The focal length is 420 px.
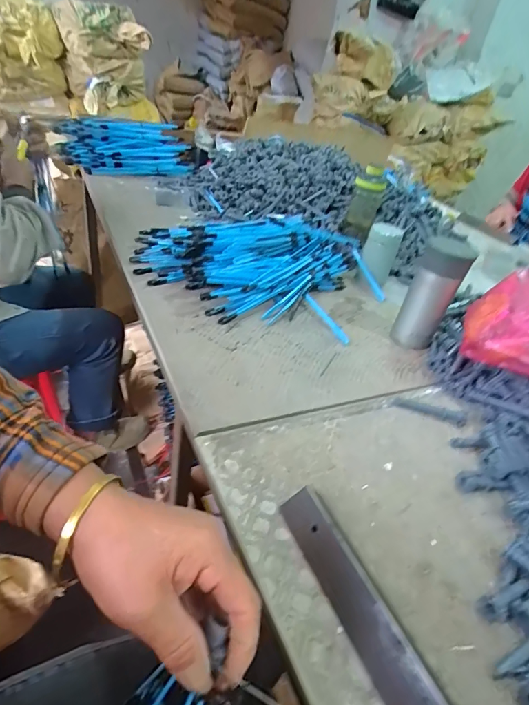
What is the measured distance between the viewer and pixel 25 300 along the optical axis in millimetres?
1025

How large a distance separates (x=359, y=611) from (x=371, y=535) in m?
0.082

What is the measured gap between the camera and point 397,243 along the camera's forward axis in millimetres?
829

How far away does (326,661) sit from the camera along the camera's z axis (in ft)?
0.994

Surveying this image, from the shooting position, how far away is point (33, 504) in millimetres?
231

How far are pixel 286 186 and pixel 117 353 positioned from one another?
58.8 centimetres

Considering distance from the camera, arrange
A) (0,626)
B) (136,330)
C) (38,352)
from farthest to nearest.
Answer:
(136,330) > (38,352) > (0,626)

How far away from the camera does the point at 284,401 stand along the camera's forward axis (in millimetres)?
521

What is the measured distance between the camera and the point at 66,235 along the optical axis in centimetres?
143.2

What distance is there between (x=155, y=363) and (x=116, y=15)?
1420 mm

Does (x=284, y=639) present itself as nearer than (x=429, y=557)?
Yes

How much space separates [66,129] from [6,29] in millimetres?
831

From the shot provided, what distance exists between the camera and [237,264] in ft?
2.343

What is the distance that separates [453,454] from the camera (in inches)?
19.78

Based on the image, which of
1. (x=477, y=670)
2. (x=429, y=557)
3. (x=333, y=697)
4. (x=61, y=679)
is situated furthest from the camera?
(x=61, y=679)

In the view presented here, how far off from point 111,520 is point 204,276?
18.70 inches

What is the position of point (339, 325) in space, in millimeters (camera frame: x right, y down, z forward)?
(126, -46, 702)

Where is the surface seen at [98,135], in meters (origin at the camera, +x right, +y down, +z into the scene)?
(-0.456, -0.594, 1.142)

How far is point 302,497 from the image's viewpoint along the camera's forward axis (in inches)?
15.49

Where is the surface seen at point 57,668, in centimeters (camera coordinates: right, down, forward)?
(-21.9, 33.4, 44.0)

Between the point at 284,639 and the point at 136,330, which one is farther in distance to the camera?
the point at 136,330

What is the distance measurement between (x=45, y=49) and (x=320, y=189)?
1.529 meters

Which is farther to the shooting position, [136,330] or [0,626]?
[136,330]
